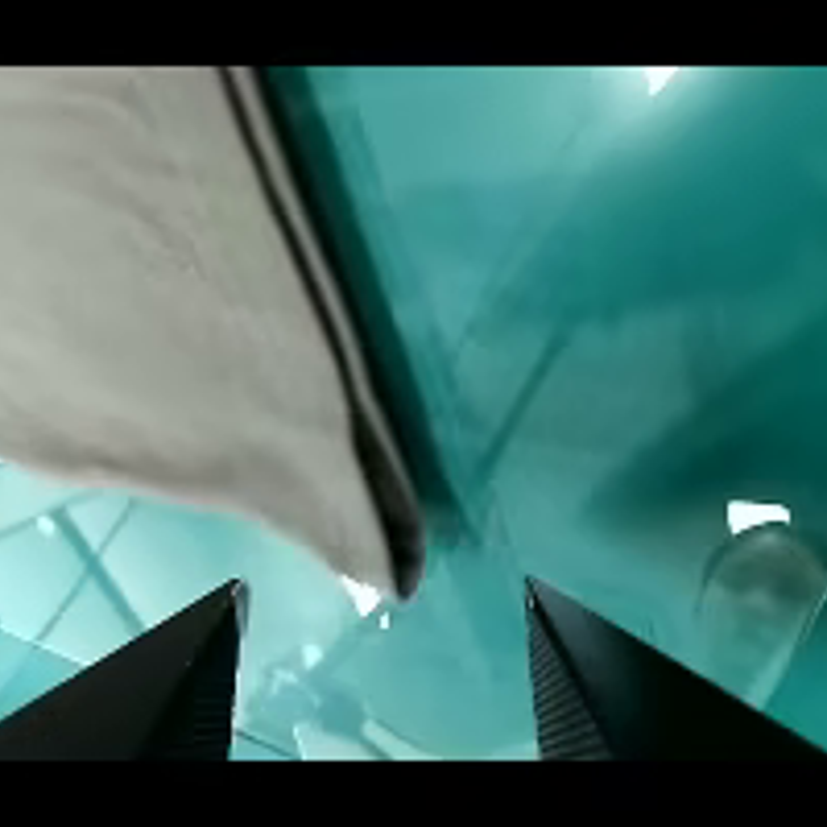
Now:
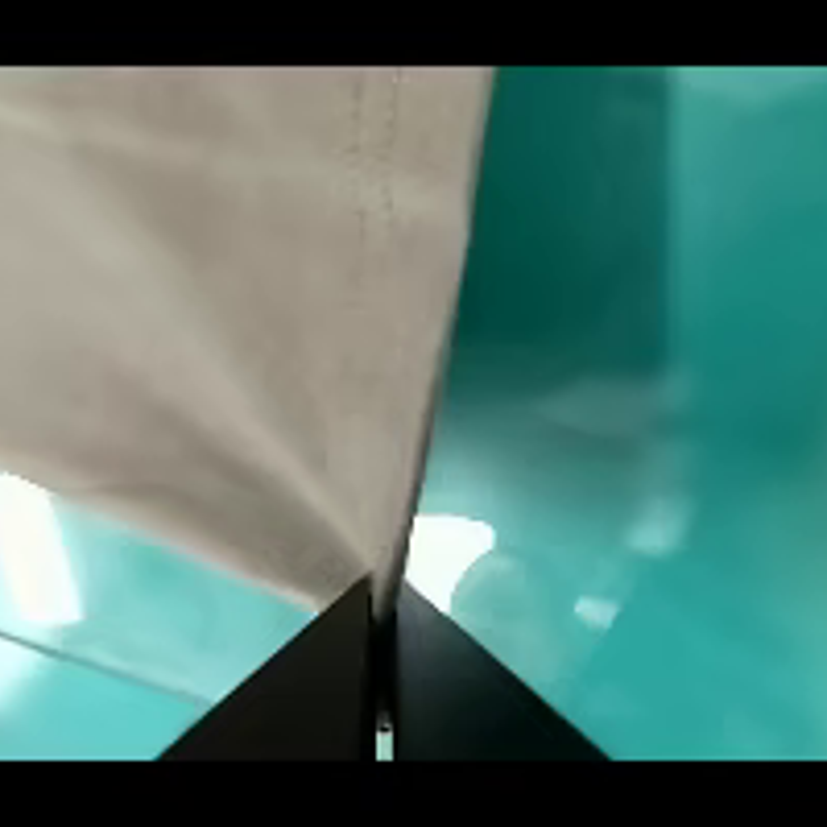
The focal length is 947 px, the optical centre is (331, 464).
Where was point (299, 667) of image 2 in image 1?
on the gripper
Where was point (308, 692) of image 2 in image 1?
on the gripper
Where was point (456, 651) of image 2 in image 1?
on the gripper
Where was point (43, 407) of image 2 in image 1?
[150, 521]
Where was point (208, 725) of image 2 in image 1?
on the gripper
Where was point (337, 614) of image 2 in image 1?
on the gripper
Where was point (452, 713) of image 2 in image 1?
on the gripper
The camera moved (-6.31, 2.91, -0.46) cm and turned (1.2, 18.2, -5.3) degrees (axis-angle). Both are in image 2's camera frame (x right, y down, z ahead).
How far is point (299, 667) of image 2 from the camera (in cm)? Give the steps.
Same point in image 1: it moves with the camera, so can't triangulate
Depth by eye ≈ 12.8 cm
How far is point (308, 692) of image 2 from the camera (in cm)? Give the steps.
Same point in image 1: it moves with the camera, so can't triangulate
Depth by eye ≈ 11.8 cm
